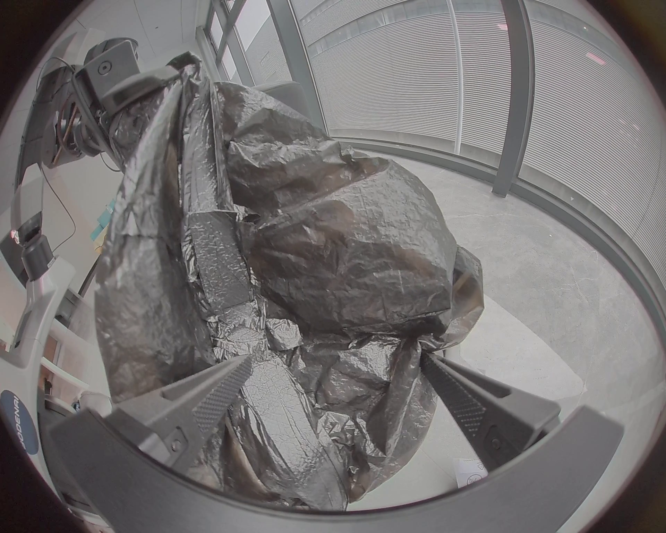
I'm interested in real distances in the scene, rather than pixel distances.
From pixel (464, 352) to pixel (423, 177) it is 66.5 cm.
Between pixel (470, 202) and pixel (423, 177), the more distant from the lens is pixel (423, 177).
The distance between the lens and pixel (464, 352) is 27.9 cm.
